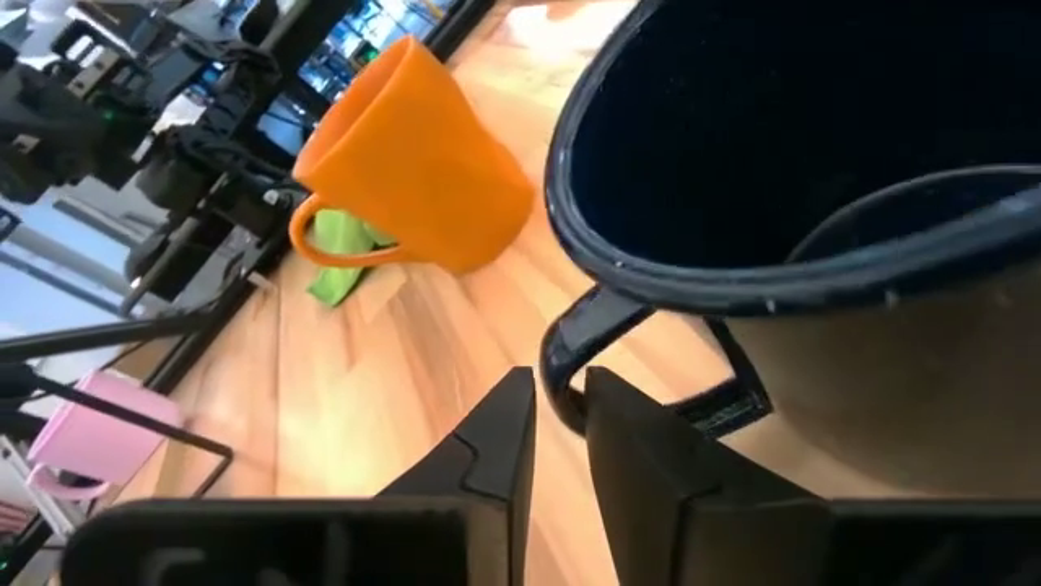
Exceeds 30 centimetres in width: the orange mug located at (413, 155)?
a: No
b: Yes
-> a
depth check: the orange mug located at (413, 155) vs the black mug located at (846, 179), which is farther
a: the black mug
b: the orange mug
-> b
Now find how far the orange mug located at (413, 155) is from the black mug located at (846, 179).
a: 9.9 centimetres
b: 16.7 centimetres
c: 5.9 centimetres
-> b
